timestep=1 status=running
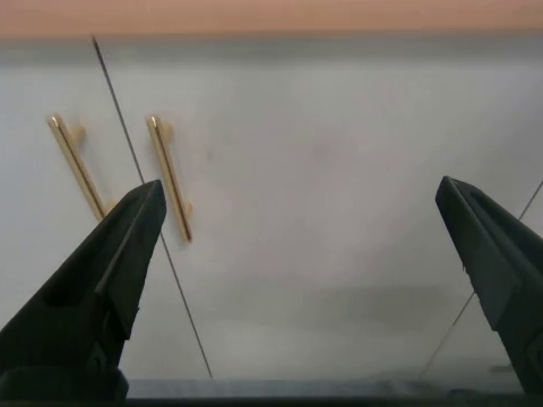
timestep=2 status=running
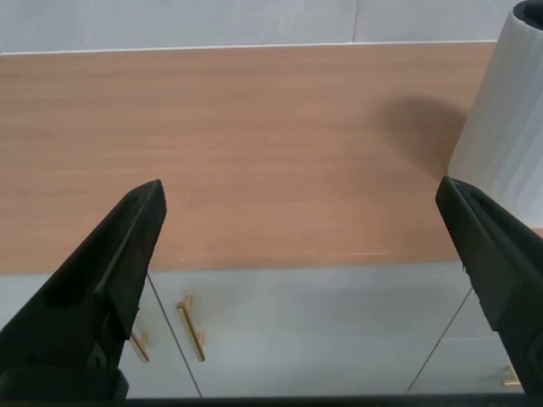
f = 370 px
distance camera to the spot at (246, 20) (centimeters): 80.7
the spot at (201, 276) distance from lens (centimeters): 39.2
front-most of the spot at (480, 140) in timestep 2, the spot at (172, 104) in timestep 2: spot at (480, 140) in timestep 2
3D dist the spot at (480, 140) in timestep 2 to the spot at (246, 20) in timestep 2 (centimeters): 59.4
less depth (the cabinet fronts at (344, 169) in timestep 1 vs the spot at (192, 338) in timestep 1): cabinet fronts at (344, 169) in timestep 1
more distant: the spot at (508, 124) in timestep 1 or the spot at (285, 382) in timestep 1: spot at (285, 382) in timestep 1
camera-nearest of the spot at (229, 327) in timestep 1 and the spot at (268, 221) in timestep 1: spot at (268, 221) in timestep 1
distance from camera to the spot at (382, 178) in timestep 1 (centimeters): 36.5
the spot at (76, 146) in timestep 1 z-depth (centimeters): 33.4
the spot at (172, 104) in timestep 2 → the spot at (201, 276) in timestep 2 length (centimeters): 36.7
